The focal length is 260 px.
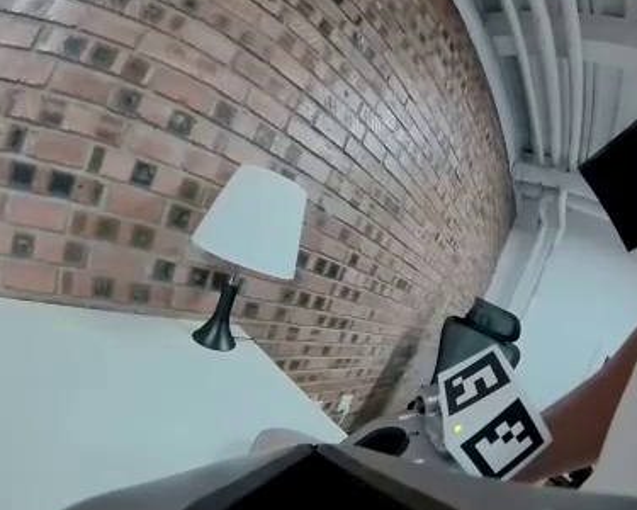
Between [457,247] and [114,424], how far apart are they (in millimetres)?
1696

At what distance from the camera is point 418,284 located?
4.175 feet

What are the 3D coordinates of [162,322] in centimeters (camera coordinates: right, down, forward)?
(-34.1, 13.5, 48.6)

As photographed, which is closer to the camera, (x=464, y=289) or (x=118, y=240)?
(x=118, y=240)

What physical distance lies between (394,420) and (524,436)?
119mm

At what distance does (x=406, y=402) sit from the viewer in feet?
5.829

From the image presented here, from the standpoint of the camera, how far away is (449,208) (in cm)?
127.0

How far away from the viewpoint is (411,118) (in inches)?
35.64

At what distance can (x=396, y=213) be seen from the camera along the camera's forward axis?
98.6 centimetres

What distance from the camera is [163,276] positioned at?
19.70 inches

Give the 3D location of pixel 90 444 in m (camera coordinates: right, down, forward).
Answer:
(-0.233, 0.179, 0.156)

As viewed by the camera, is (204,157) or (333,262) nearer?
(204,157)

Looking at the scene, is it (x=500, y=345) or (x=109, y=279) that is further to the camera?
(x=500, y=345)

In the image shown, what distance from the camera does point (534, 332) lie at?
1.836 m

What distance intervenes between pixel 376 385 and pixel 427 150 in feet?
3.916

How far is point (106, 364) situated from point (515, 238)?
3112mm

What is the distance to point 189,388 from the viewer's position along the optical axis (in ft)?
1.058

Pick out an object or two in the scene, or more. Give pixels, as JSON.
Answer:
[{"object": "brick wall", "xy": [94, 79]}]
